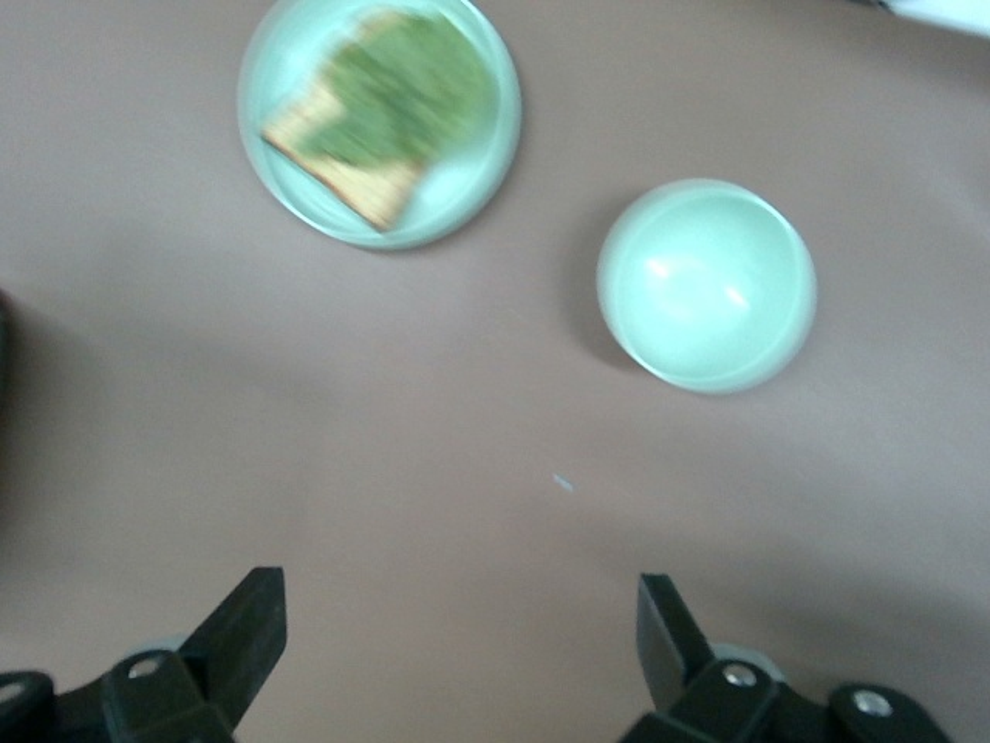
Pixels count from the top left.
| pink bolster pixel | not found |
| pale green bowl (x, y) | (709,284) |
